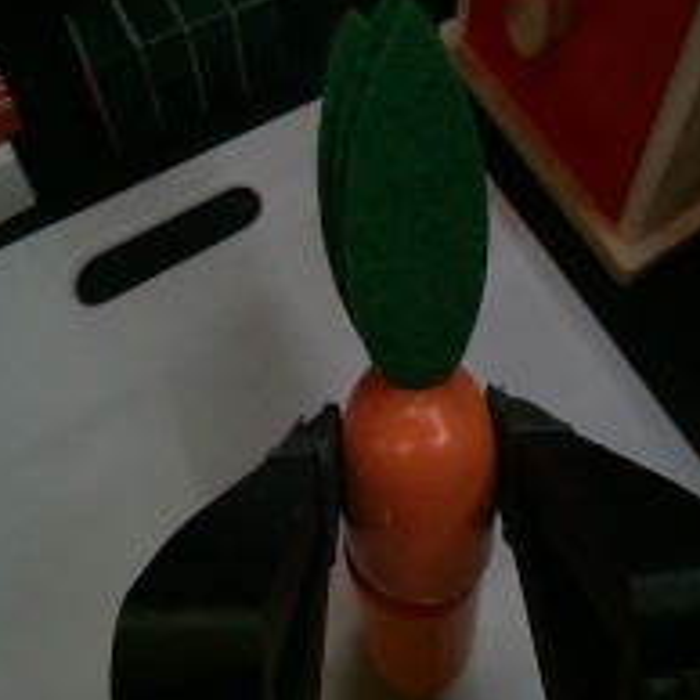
**Tell me the distance from the camera to the white cutting board near (138, 405). (Use 'unknown' if it's out of view.)**
228mm

**How far is the spot at pixel (283, 283) from me, looking through this camera?**
253mm

**the spot at pixel (221, 128) further from lens than the carrot
(Y/N)
(Use 'unknown' if it's out of view.)**
Y

**Which is nearer to us in this shot, the spot at pixel (351, 488) or the spot at pixel (73, 290)?**
the spot at pixel (351, 488)

